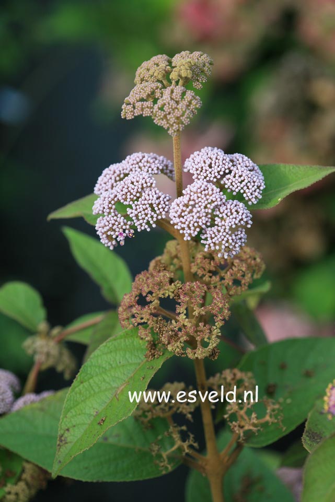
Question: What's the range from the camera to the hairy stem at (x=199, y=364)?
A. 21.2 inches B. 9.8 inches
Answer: A

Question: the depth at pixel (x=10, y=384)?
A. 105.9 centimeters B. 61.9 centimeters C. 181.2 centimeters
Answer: B

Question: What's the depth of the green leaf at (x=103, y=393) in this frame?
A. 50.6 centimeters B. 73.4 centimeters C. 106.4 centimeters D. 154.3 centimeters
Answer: A

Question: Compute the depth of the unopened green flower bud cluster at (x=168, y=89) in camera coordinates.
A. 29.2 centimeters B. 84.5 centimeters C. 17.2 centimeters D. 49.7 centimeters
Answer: D

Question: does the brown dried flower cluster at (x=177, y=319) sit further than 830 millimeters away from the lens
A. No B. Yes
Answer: A

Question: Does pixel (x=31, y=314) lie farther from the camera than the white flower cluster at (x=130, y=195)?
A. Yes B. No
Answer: A

